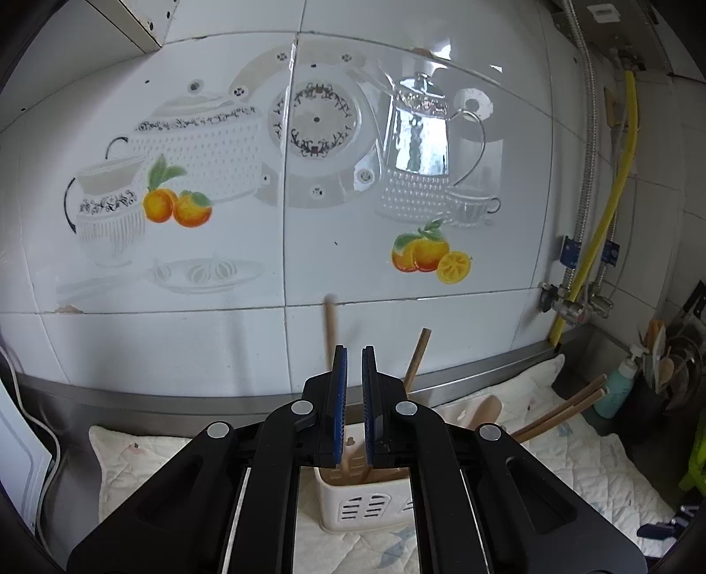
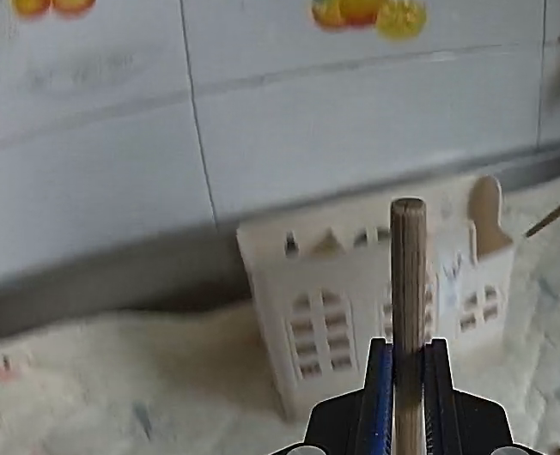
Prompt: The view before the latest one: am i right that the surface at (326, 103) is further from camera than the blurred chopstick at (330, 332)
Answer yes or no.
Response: no

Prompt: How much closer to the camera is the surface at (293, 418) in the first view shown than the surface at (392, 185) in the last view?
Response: 0.402m

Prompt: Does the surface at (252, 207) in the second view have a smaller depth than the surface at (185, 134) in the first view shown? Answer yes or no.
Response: no

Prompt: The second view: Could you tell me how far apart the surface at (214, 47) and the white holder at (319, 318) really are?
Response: roughly 0.210m

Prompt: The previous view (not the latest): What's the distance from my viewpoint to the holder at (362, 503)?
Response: roughly 0.176m

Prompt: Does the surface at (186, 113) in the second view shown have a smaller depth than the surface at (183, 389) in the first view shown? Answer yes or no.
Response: no

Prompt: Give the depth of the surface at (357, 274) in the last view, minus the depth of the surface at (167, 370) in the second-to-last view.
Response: 0.095m

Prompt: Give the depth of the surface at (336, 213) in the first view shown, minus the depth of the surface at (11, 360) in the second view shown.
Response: -0.177m

